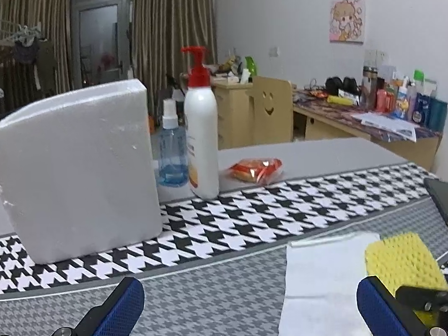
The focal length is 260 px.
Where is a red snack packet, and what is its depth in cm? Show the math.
Location: (258, 171)
Edges: (228, 171), (279, 171)
Span in the image = 279 - 228 = 51 px
Physical span ≈ 7.9 cm
Distance = focal length * physical span / span in the image = 260 * 7.9 / 51 = 40.3 cm
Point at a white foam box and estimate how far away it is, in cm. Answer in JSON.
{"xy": [71, 158], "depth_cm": 18.8}
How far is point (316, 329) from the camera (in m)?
0.183
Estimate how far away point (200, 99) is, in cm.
28.5
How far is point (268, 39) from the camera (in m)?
2.035
